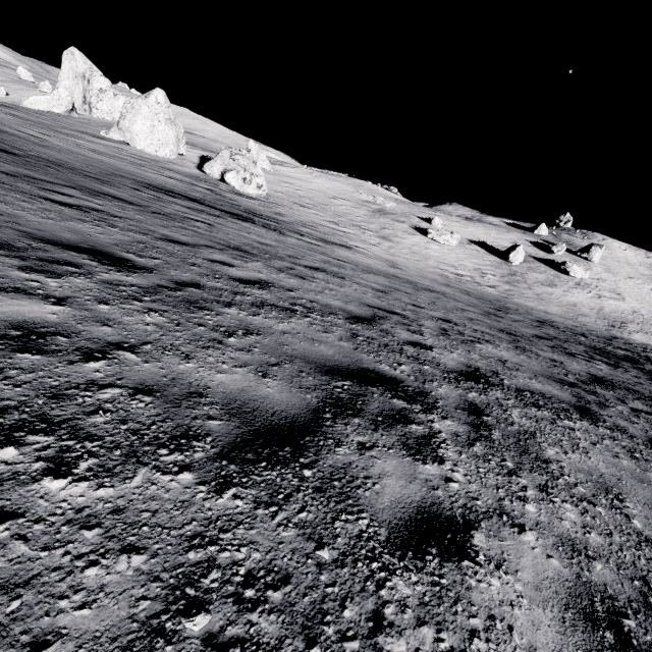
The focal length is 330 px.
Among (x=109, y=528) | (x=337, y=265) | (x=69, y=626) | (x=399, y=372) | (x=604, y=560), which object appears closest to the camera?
(x=69, y=626)

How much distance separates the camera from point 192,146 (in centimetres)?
3697

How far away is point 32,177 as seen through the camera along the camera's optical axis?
295 inches

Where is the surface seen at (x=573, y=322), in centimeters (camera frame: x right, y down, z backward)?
(1833, -26, -2419)

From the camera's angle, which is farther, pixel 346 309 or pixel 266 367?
pixel 346 309

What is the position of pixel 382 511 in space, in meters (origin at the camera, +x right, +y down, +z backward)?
(0.35, 1.14, -2.00)

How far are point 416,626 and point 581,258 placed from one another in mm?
58379

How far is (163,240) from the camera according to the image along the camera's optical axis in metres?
6.48

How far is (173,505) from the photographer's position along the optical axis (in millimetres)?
1586

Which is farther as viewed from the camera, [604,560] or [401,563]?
[604,560]

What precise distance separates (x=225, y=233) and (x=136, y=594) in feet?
32.2

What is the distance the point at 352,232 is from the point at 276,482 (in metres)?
28.2

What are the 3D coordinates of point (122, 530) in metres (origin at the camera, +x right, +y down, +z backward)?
(-0.88, 0.88, -1.41)

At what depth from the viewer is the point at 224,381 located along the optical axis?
2.72m

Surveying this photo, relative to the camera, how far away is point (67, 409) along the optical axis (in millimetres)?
1896

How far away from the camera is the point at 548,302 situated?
28.9 meters

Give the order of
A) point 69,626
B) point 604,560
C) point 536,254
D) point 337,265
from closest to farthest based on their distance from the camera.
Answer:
point 69,626, point 604,560, point 337,265, point 536,254

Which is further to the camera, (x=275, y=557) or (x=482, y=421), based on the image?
(x=482, y=421)

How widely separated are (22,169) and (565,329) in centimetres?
2427

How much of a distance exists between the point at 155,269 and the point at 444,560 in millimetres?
4757

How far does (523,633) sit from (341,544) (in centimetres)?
96

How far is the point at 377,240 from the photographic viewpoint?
2942 centimetres

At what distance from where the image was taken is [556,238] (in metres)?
60.4
